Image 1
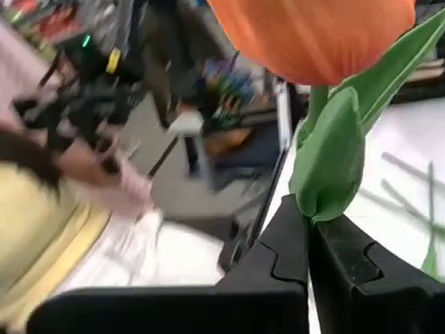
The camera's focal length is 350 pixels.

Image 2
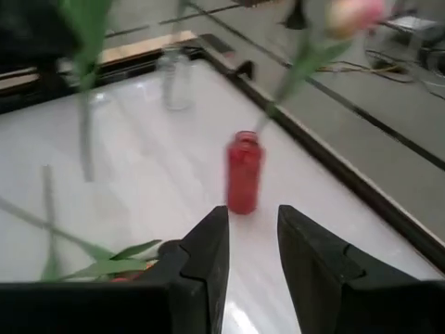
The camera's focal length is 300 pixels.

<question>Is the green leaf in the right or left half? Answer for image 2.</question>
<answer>Left.</answer>
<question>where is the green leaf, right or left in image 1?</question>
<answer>Right.</answer>
